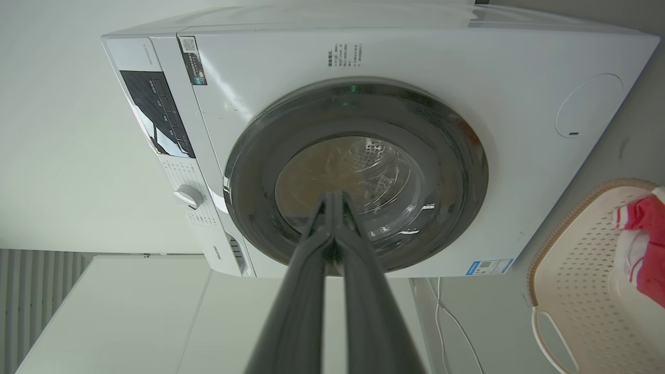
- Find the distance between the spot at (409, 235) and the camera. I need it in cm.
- 58.0 cm.
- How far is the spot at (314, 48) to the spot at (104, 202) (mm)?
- 1535 mm.
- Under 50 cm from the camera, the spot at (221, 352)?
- No.
